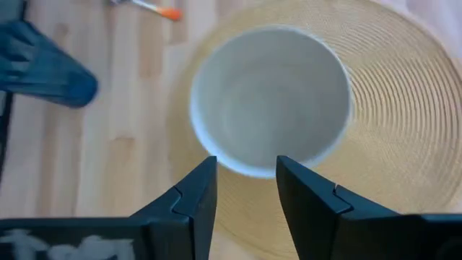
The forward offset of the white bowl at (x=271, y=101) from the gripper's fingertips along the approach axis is 20.6 centimeters.
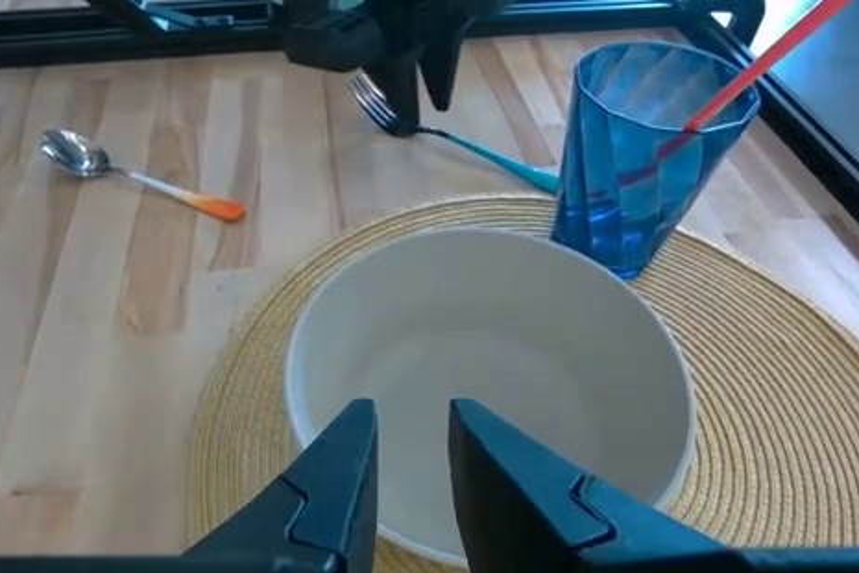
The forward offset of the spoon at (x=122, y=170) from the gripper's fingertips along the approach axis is 35.9 centimeters.
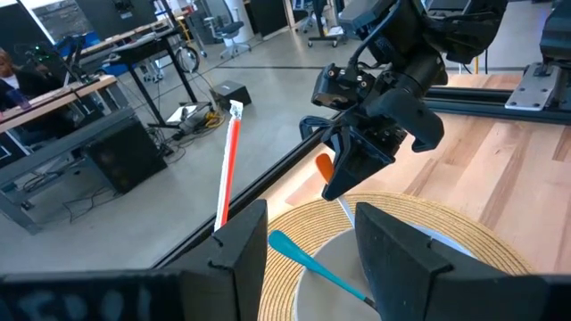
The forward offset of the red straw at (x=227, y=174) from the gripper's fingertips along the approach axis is 11.3 centimeters.
